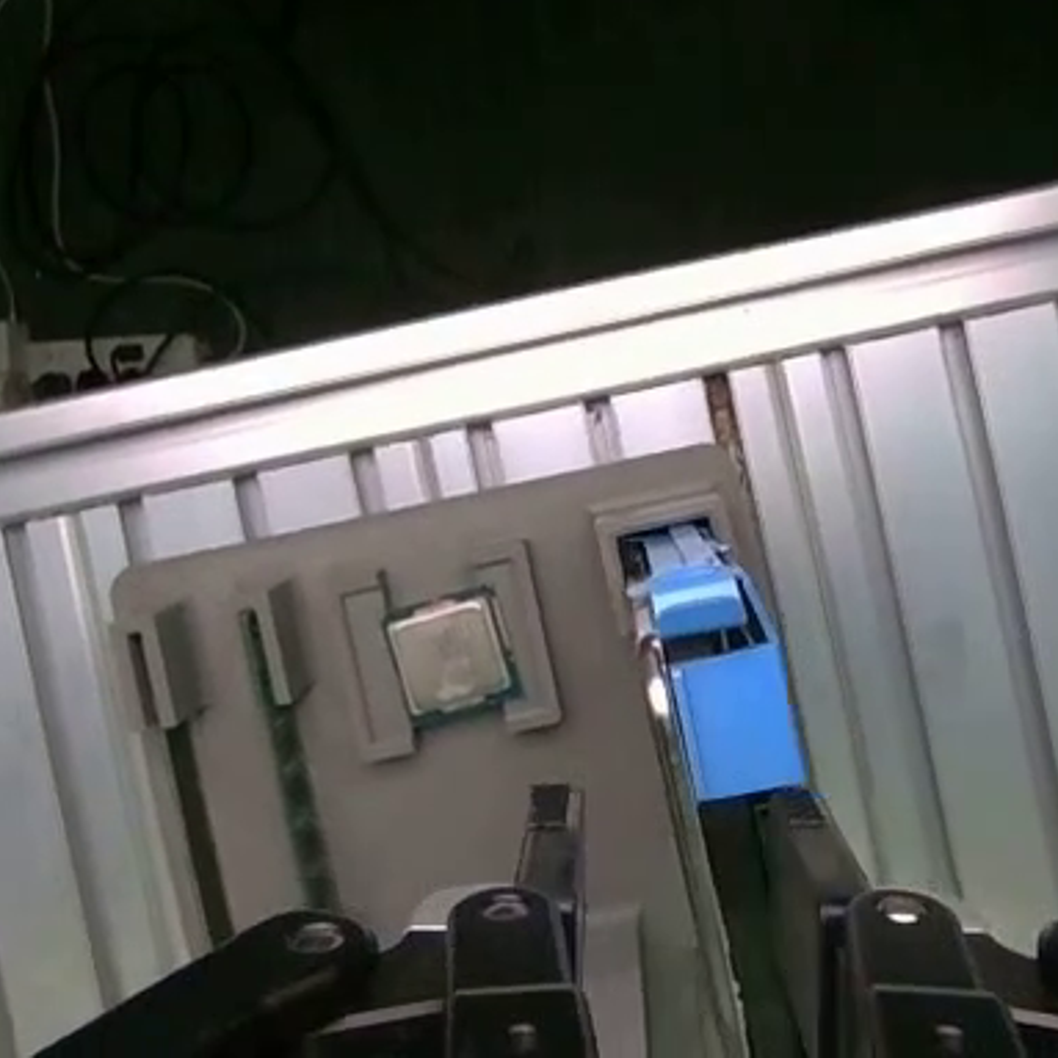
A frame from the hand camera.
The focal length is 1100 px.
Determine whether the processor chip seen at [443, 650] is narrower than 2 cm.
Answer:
no
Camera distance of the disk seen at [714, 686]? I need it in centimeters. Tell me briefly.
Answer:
Around 20.1 cm.
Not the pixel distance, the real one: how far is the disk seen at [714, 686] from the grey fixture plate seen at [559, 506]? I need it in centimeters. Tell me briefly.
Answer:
roughly 15.7 cm
